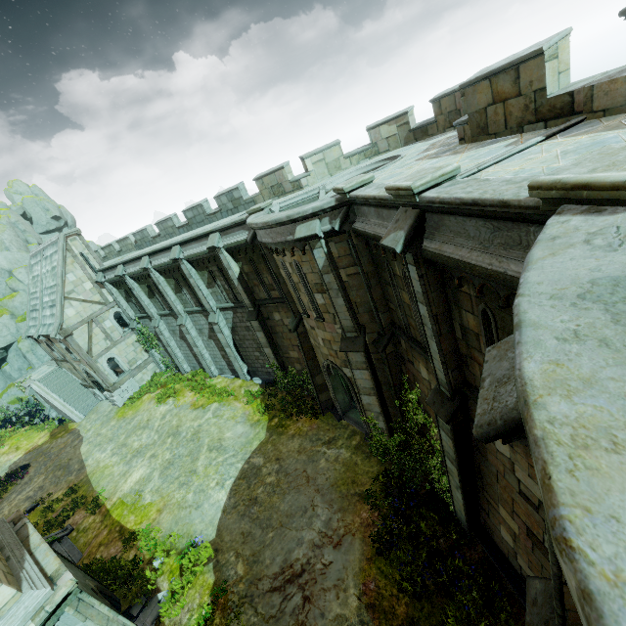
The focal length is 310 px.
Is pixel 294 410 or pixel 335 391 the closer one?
pixel 335 391

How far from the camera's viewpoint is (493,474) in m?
7.75

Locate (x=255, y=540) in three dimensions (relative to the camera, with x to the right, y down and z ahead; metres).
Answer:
(-2.22, 8.82, 12.14)

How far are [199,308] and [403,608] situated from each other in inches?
709

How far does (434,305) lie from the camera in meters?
6.41

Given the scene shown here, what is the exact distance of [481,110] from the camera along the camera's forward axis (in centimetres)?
789

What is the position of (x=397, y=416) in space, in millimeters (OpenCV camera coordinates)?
(3436, 4191, 12711)

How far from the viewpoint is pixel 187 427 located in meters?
19.4

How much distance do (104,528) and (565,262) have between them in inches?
813

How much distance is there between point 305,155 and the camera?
1623 centimetres

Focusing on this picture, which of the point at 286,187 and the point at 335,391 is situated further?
the point at 286,187

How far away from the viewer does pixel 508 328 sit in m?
5.02

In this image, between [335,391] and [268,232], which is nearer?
[268,232]

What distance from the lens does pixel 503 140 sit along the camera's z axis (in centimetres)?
734

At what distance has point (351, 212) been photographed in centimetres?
893

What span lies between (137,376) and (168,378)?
352 centimetres

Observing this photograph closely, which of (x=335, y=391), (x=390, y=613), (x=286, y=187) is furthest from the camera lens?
(x=286, y=187)

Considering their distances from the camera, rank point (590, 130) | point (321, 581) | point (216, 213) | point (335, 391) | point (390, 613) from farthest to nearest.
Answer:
point (216, 213), point (335, 391), point (321, 581), point (390, 613), point (590, 130)

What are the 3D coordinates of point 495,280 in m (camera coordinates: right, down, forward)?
(2.49, -0.45, 4.27)

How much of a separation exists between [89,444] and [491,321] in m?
27.8

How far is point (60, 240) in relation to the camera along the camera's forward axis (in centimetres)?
2319

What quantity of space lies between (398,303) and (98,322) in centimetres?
2518

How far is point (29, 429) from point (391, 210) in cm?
3722
